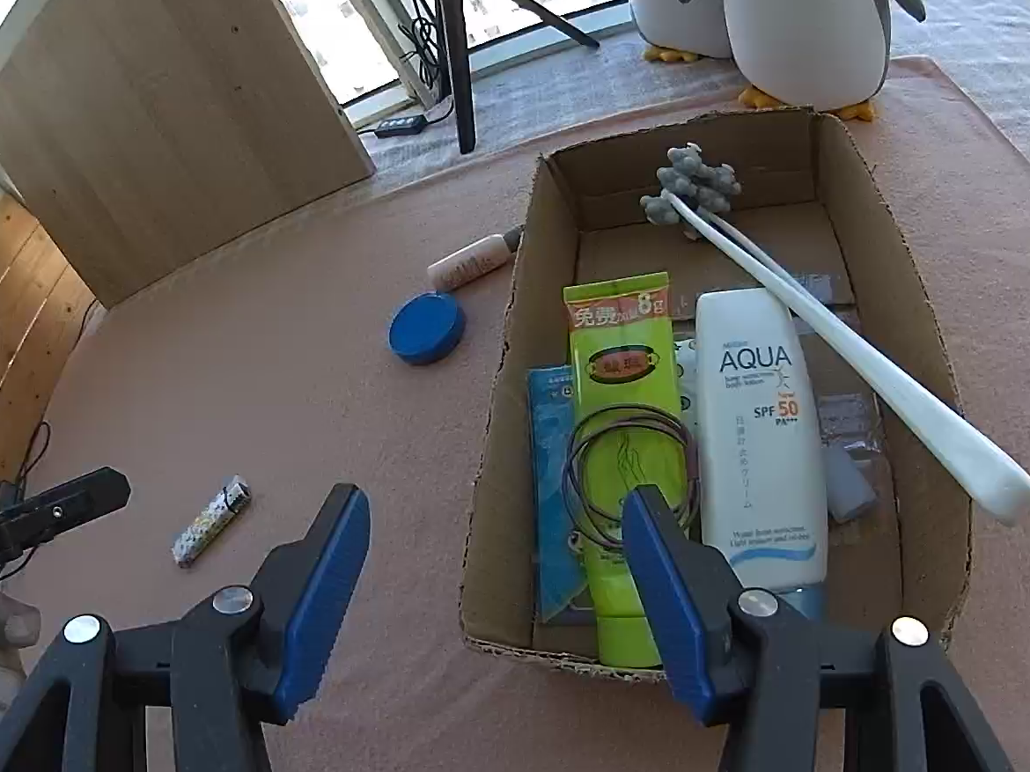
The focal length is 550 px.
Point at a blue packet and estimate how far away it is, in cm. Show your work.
Pixel: (550, 449)
Edge pixels: (552, 367), (560, 615)
Size in pixels = √((560 − 552)² + (615 − 367)²) = 248 px
Physical size ≈ 10.5 cm
Depth = focal length × physical size / size in pixels = 550 × 10.5 / 248 = 23.3 cm
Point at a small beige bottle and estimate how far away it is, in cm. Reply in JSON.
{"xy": [474, 268], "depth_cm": 35.0}
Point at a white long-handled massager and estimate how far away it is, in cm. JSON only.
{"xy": [842, 343], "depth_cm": 16.3}
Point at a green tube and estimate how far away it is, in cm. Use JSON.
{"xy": [619, 396], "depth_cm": 20.7}
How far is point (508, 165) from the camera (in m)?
0.424
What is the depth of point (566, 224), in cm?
31.0
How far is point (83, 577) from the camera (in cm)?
37.3
